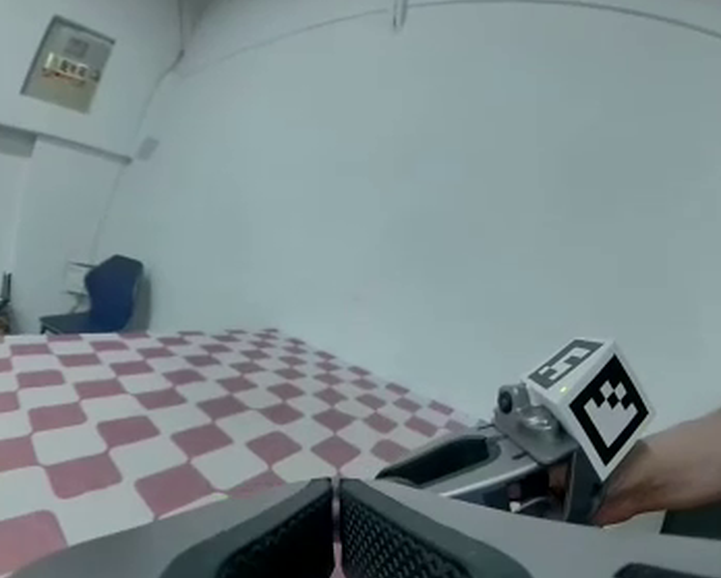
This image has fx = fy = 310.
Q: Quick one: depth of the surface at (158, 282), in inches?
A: 66.6
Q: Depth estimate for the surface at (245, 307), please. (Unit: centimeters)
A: 130.4
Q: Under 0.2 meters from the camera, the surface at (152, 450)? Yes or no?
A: no
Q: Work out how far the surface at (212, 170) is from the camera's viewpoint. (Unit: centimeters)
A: 149.0
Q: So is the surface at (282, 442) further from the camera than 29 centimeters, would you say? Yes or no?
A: yes
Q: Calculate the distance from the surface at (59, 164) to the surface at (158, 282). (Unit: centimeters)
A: 109.2
